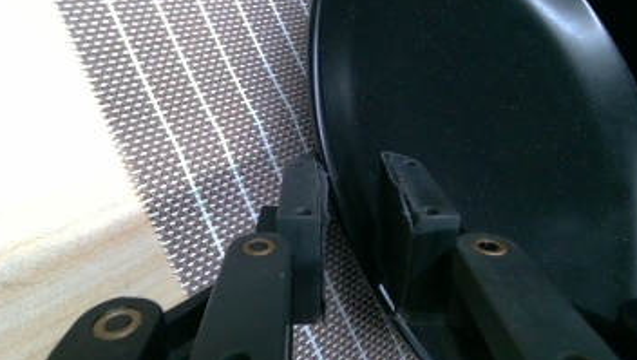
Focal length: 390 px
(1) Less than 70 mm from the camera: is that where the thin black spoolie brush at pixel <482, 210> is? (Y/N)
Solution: I don't see any thin black spoolie brush in this image.
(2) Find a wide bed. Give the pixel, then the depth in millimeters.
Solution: No wide bed in view, so I can't say.
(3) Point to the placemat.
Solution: <205, 87>
